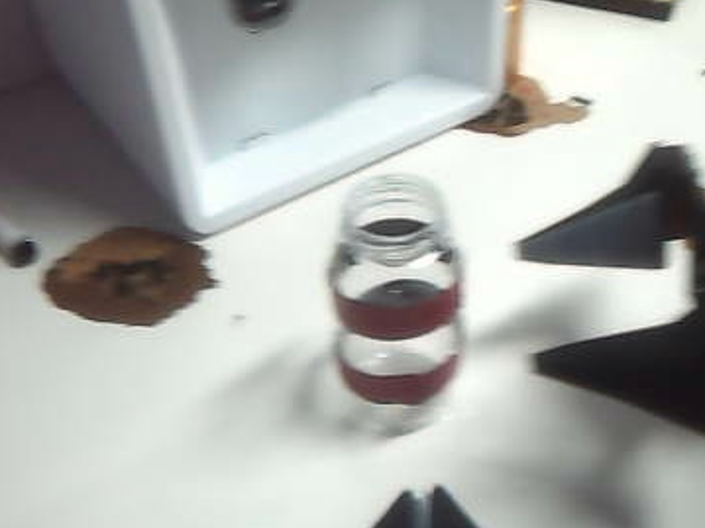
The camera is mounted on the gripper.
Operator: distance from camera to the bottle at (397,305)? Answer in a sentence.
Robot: Seen from the camera, the bottle at (397,305) lies at a depth of 15.2in.
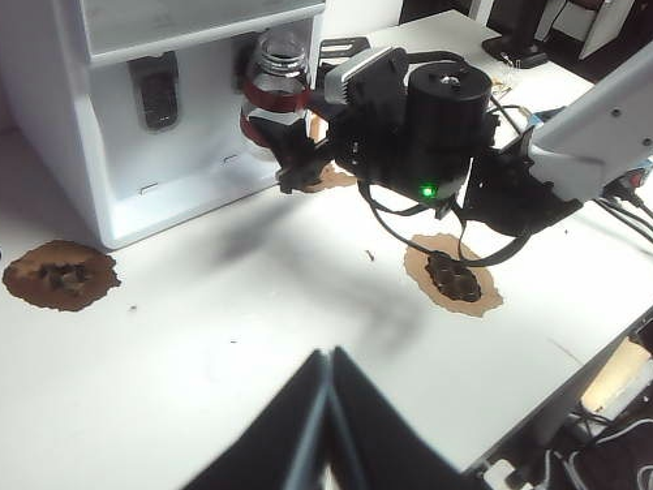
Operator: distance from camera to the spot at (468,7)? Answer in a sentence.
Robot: Seen from the camera, the spot at (468,7) lies at a depth of 89.0in.
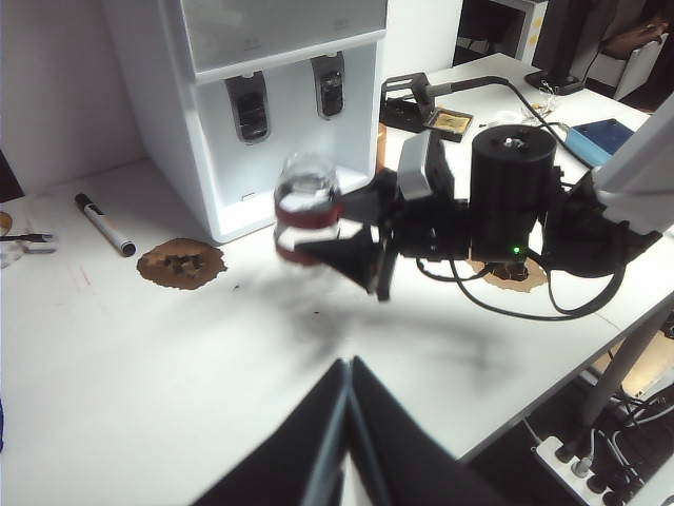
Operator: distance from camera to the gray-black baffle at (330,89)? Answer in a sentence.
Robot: Seen from the camera, the gray-black baffle at (330,89) lies at a depth of 21.5in.
